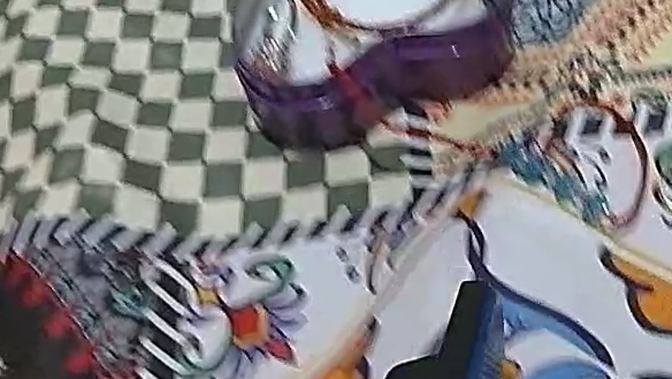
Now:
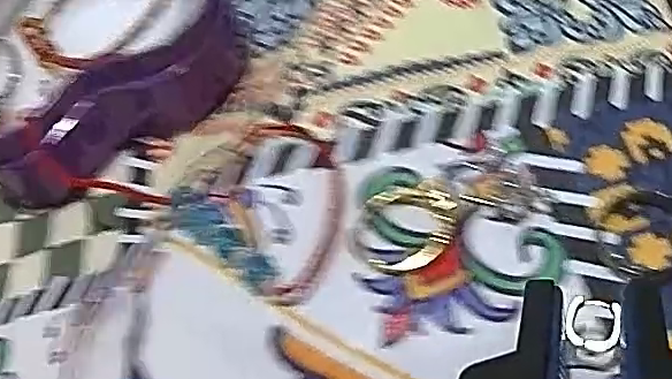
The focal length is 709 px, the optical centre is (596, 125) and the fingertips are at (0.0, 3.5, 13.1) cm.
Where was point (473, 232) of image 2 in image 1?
out of view
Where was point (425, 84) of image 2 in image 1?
out of view
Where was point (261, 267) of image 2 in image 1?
[589, 204]
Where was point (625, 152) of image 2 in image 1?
out of view
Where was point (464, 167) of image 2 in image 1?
out of view
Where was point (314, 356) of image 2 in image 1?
[636, 271]
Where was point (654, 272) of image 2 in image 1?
out of view
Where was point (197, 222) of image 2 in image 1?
[528, 168]
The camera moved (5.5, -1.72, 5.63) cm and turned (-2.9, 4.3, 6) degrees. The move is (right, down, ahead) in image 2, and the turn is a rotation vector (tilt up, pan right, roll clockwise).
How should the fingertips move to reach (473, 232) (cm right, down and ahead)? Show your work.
Match in image 1: out of view, so can't triangulate
Estimated depth ≈ 14.9 cm
Right of the camera = (x - centre x) * depth / focal length = (473 - 596) * 14.9 / 709 = -2.6 cm
Down from the camera = (y - centre y) * depth / focal length = (232 - 125) * 14.9 / 709 = 2.2 cm
From the fingertips = (right, down, depth) - fingertips = (-2.6, 2.2, 14.9) - (0.0, 3.5, 13.1) = (-2.6, -1.3, 1.8) cm
Between the fingers? no
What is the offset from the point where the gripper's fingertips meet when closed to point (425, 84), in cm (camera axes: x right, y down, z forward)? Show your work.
Match in image 1: out of view, so can't triangulate
Estimated depth ≈ 17.3 cm
Right of the camera = (x - centre x) * depth / focal length = (425 - 596) * 17.3 / 709 = -4.2 cm
Down from the camera = (y - centre y) * depth / focal length = (84 - 125) * 17.3 / 709 = -1.0 cm
From the fingertips = (right, down, depth) - fingertips = (-4.2, -1.0, 17.3) - (0.0, 3.5, 13.1) = (-4.2, -4.5, 4.2) cm
Between the fingers? no
